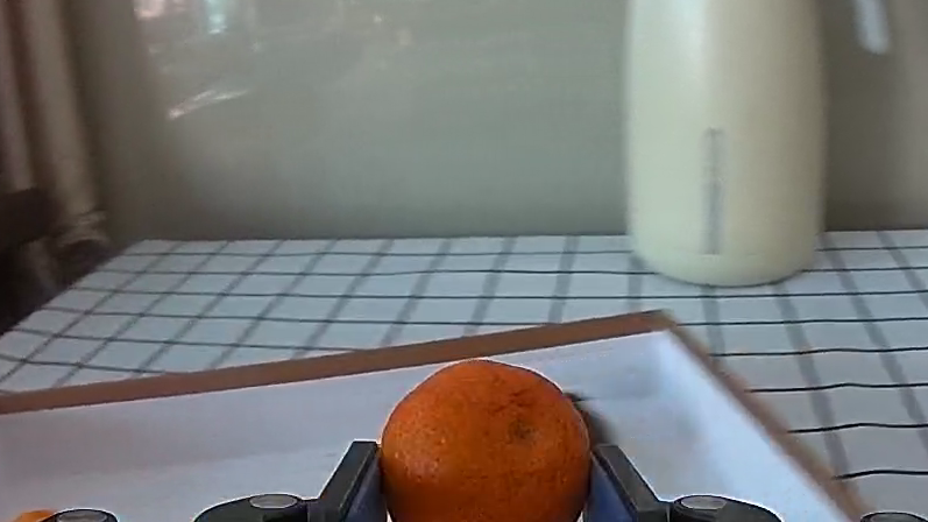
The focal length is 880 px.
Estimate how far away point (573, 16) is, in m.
0.666
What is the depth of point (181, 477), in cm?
38.3
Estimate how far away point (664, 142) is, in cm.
54.9
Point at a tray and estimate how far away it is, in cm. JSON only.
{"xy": [154, 451], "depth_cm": 38.8}
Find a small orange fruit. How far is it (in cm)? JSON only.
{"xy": [484, 457], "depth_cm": 13.7}
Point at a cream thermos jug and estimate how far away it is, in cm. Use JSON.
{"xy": [723, 57], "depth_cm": 51.6}
